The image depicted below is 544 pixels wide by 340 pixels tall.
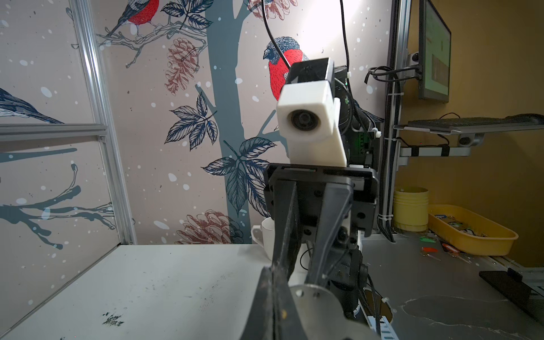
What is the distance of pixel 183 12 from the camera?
0.60 m

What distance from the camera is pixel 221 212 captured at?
0.75 metres

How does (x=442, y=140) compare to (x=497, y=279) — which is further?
(x=442, y=140)

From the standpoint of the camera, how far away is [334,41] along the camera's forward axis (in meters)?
0.60

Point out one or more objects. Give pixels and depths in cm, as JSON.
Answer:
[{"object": "white cup", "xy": [267, 235], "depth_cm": 59.5}]

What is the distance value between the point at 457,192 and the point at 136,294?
1.13 m

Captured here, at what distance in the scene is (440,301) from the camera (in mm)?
452

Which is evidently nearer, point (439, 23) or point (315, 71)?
point (315, 71)

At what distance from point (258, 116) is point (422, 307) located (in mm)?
644

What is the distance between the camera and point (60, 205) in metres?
0.57

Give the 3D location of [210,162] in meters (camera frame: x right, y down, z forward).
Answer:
(-0.222, -0.011, 0.706)

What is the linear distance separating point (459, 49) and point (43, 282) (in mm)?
1450

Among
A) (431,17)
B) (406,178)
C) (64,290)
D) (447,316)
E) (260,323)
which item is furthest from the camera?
(406,178)

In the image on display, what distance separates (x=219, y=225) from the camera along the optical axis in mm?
765

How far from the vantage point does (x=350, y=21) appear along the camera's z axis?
0.60 m

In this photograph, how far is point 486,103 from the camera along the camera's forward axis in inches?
27.04

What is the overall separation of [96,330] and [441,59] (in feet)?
3.68

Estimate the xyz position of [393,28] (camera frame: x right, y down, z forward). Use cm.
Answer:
(38.5, -40.4, 60.0)
